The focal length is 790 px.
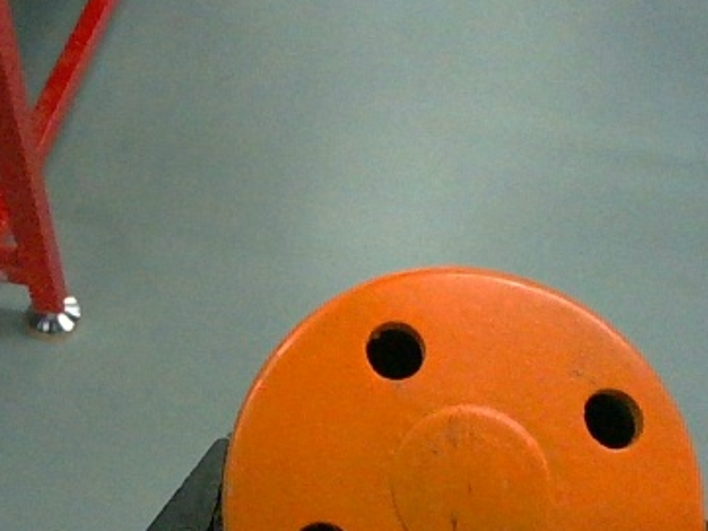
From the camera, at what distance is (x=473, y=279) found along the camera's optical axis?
0.078 meters

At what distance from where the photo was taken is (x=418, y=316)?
7.6 centimetres

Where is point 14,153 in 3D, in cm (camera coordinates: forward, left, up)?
(91.3, 39.9, 13.1)

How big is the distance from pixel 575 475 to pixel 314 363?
2.6 cm

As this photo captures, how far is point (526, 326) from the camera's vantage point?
0.249 feet

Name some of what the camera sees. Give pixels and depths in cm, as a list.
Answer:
- orange cap (467, 520): 7.1 cm

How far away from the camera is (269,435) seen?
7.3 cm

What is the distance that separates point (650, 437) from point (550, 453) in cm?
1.0

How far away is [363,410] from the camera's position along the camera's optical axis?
74mm

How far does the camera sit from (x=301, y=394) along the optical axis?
0.074 metres

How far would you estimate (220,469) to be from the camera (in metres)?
0.080

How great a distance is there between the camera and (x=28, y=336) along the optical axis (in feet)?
3.954

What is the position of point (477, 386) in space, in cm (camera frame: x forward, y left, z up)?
(7.4, -1.1, -1.1)

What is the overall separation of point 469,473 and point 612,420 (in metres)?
0.017
